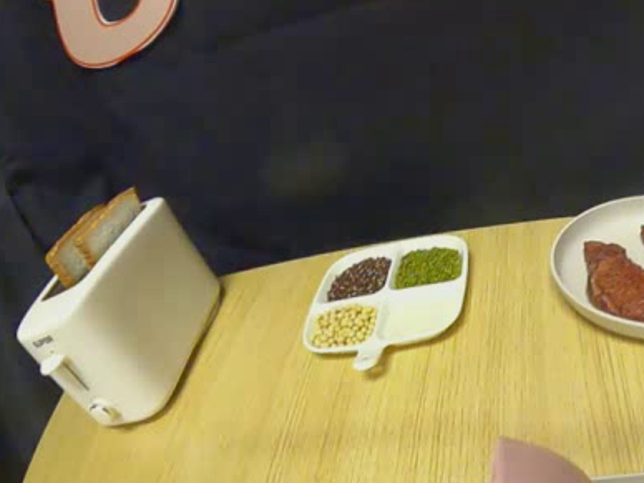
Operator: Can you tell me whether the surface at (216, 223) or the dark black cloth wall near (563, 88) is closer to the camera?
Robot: The dark black cloth wall near (563, 88), by the look of it.
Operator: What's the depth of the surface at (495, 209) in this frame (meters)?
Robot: It's about 0.613 m away.
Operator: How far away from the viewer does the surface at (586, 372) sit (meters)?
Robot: Roughly 0.331 m.
